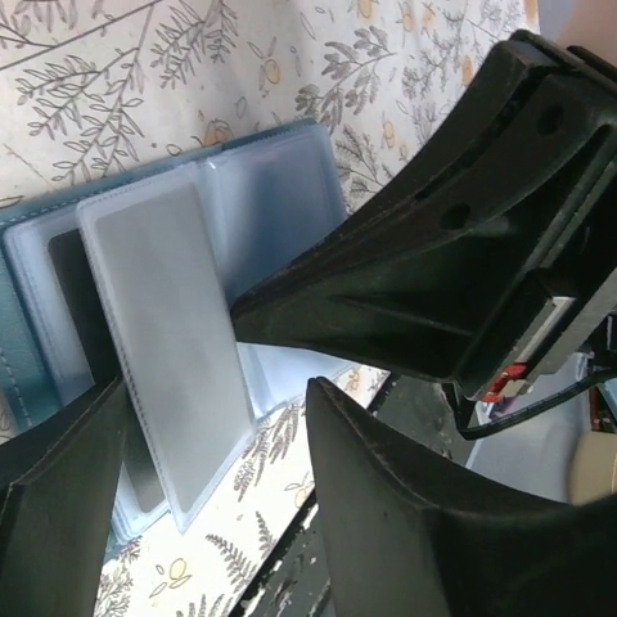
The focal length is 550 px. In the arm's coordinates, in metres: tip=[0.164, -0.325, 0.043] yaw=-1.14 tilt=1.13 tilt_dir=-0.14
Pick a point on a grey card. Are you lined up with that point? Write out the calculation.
Grey card: at (160, 321)
Spot straight below the gripper: (178, 378)
Gap right in the picture ~ -0.008 m
Gap up in the picture ~ 0.017 m
Picture right, in the arm's axes = (cos(yaw), sin(yaw)) = (cos(-1.14), sin(-1.14)) = (0.418, -0.909)
Picture up, in the arm's axes = (-sin(yaw), cos(yaw)) = (0.909, 0.418)
Move = gap right * picture right + gap up * picture up = -0.008 * (0.418, -0.909) + 0.017 * (0.909, 0.418) = (0.012, 0.014) m
New position = tip + move = (0.164, -0.325) + (0.012, 0.014) = (0.176, -0.311) m
Length of the move = sqrt(0.012**2 + 0.014**2) = 0.018 m
Lined up (within 0.02 m)? 0.018 < 0.02, so yes
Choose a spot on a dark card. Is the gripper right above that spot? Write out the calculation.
Dark card: at (68, 291)
Spot straight below the gripper: (178, 378)
Gap right in the picture ~ -0.031 m
Gap up in the picture ~ 0.025 m
Picture right, in the arm's axes = (cos(yaw), sin(yaw)) = (cos(-1.14), sin(-1.14)) = (0.418, -0.909)
Picture up, in the arm's axes = (-sin(yaw), cos(yaw)) = (0.909, 0.418)
Move = gap right * picture right + gap up * picture up = -0.031 * (0.418, -0.909) + 0.025 * (0.909, 0.418) = (0.010, 0.039) m
New position = tip + move = (0.164, -0.325) + (0.010, 0.039) = (0.174, -0.286) m
Length of the move = sqrt(0.010**2 + 0.039**2) = 0.040 m
Lined up (within 0.02 m)? 0.040 >= 0.02, so no
